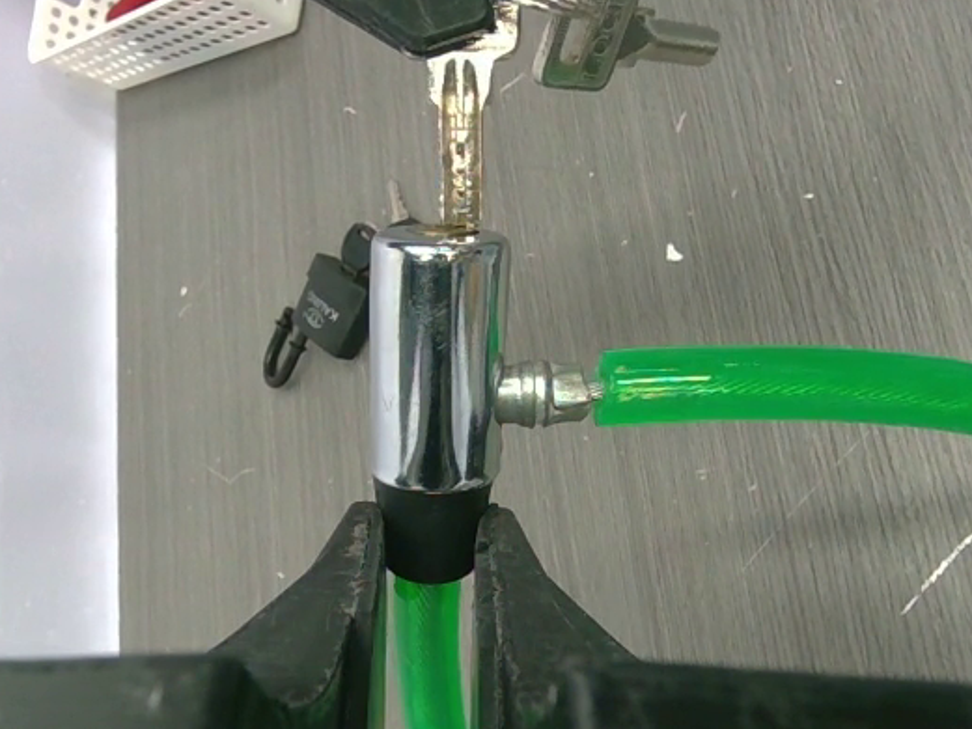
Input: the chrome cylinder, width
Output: about 0.8in
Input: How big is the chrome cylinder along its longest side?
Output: about 1.6in
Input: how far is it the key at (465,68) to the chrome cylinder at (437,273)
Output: about 1.2in
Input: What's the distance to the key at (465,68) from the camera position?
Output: about 4.6in
